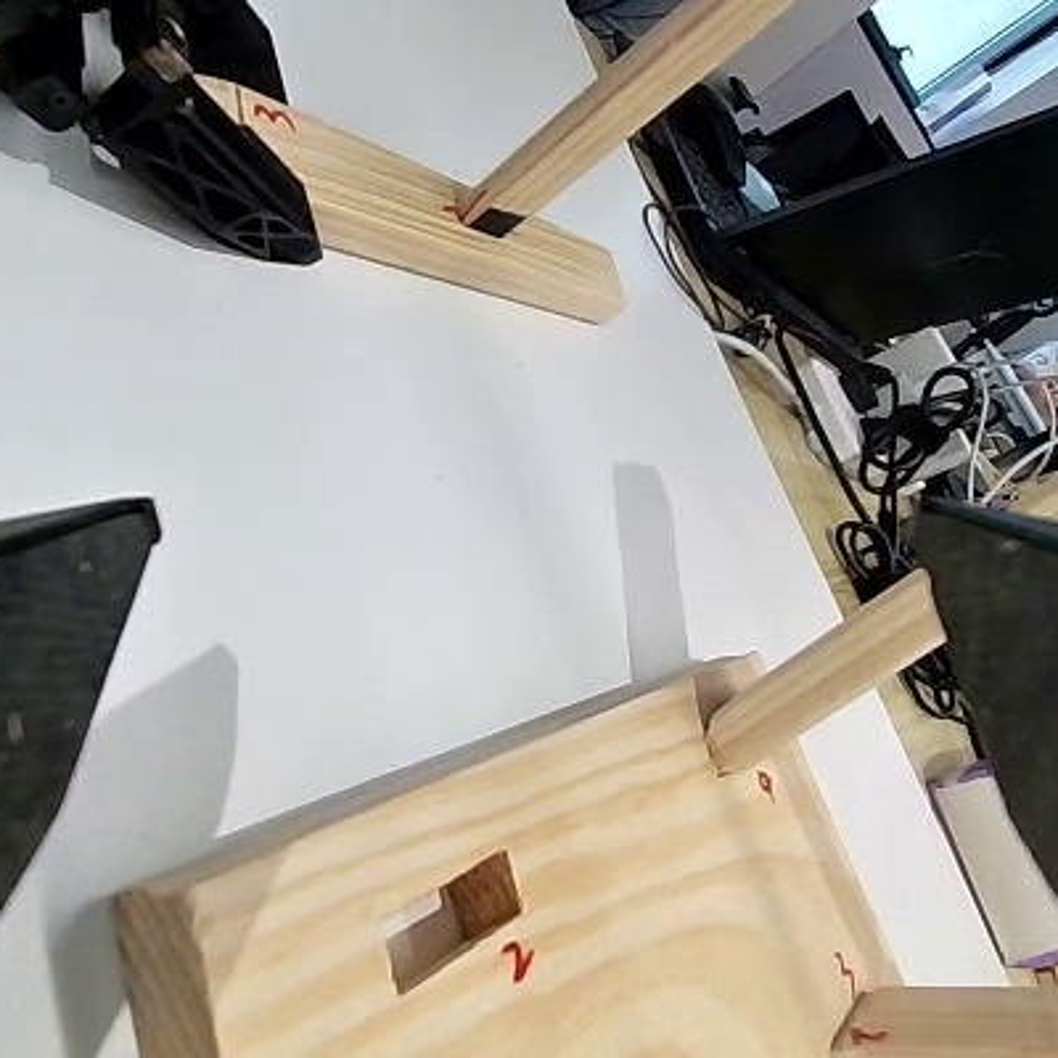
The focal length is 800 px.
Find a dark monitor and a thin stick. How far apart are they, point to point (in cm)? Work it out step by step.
Dark monitor: pixel (990, 223), depth ~ 62.4 cm
Thin stick: pixel (712, 25), depth ~ 23.9 cm
Gap across the image ~ 30.8 cm
Depth gap = 62.4 - 23.9 = 38.5 cm
Total distance = sqrt(gap across the image**2 + depth gap**2) = sqrt(30.8**2 + 38.5**2) = 49.3 cm
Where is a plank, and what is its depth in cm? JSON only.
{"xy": [384, 210], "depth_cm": 26.6}
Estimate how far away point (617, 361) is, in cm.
39.7
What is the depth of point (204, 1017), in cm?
11.6
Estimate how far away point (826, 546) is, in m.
0.550
